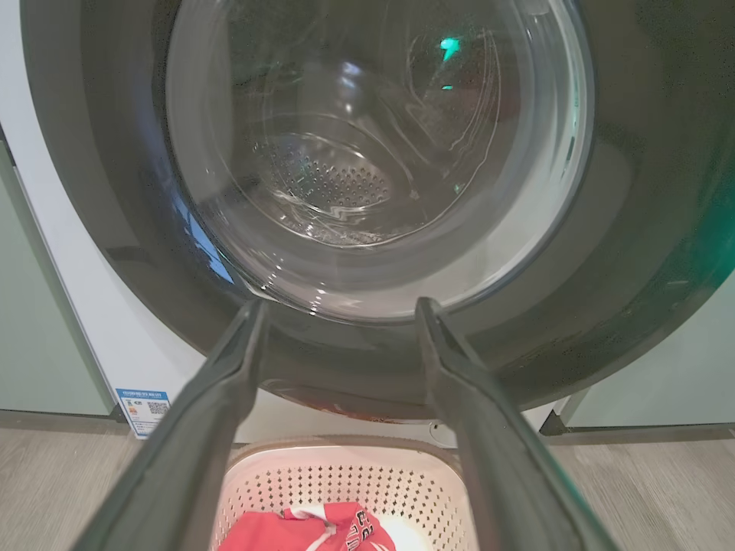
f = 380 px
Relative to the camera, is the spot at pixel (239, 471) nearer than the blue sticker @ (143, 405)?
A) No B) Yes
B)
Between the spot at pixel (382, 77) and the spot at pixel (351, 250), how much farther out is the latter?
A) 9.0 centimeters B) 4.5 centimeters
A)
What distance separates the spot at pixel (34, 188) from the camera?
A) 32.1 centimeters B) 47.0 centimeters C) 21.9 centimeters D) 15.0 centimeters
A)
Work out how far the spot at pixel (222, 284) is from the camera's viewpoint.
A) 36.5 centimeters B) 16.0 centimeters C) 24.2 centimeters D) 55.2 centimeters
A)
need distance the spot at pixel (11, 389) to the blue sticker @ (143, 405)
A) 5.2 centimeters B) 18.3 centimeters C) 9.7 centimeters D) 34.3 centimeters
B)
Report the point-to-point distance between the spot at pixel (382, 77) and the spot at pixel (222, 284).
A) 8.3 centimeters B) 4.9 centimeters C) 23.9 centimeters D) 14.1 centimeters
C)
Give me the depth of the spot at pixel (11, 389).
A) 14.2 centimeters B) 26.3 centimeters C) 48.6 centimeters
C)
